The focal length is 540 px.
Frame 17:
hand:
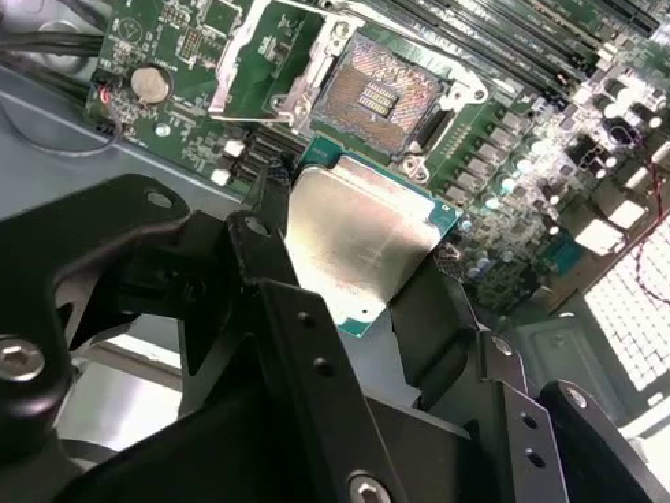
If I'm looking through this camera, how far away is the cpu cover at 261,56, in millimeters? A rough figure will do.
287 millimetres

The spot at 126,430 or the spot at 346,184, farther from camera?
The spot at 126,430

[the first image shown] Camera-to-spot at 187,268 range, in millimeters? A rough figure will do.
104 millimetres

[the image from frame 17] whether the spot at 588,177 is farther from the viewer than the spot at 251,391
Yes

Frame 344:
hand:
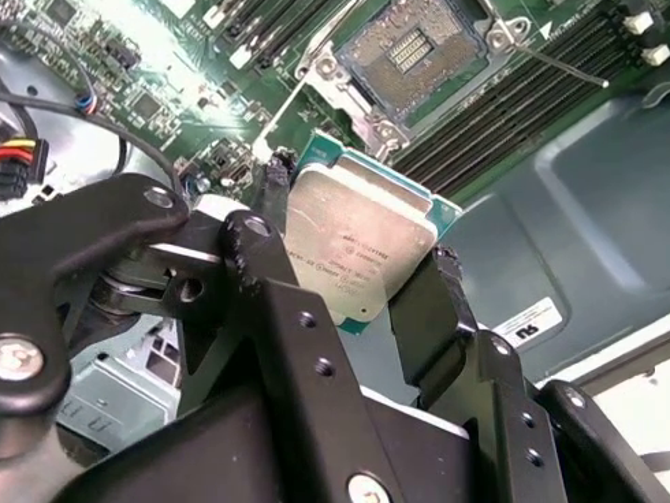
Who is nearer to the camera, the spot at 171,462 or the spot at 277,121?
The spot at 171,462

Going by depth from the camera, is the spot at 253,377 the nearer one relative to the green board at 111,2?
Yes

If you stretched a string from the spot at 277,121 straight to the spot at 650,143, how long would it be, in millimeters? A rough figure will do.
185 millimetres

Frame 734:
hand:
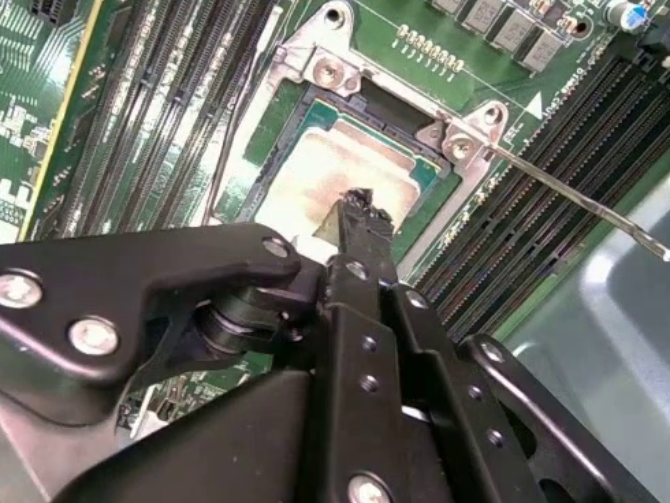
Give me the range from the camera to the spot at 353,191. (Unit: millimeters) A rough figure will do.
169 millimetres

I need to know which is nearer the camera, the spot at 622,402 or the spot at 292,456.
The spot at 292,456

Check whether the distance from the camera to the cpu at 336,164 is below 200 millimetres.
Yes

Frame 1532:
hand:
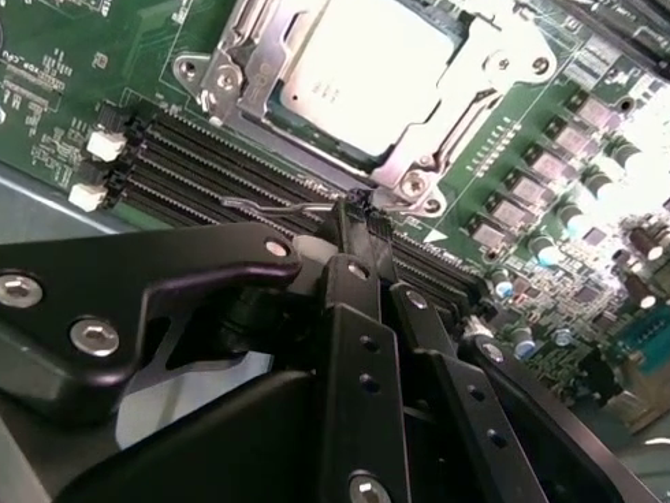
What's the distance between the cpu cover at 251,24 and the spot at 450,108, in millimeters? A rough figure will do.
65 millimetres

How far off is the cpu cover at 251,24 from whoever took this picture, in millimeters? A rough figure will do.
157 millimetres

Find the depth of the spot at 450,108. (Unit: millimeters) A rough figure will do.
170 millimetres

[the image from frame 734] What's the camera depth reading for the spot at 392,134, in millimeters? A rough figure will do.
164 millimetres

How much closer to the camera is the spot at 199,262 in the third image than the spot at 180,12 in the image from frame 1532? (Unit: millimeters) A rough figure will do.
66 millimetres

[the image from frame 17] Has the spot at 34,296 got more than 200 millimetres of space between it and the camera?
No

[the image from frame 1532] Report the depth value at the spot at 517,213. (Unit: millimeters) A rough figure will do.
189 millimetres

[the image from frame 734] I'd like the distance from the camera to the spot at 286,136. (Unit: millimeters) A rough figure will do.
164 millimetres

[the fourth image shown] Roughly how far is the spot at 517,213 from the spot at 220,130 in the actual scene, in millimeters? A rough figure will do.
105 millimetres

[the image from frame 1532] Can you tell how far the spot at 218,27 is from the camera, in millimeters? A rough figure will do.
164 millimetres

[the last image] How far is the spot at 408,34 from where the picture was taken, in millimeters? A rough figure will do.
158 millimetres

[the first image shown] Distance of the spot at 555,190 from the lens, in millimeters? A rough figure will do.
330 millimetres

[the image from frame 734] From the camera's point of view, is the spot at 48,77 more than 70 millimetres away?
Yes

